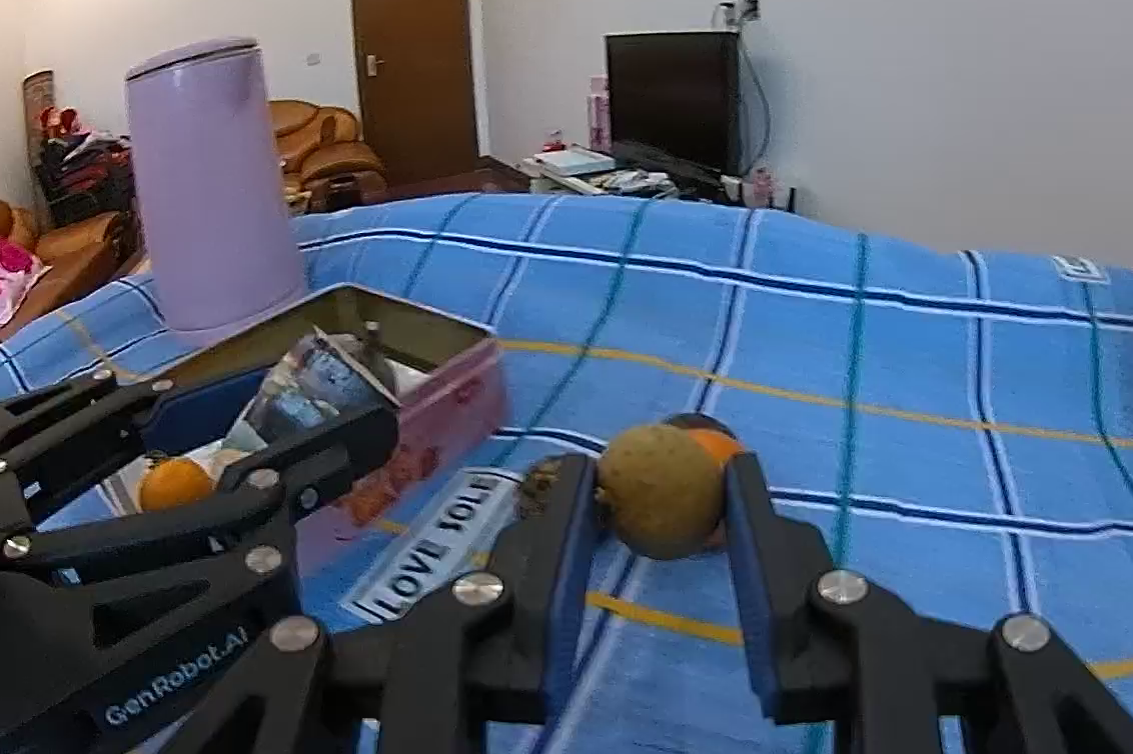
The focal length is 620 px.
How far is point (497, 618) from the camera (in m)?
0.073
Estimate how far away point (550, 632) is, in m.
0.072
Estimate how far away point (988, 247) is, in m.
1.258
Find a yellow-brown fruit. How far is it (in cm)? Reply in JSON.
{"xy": [659, 475], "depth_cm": 11.2}
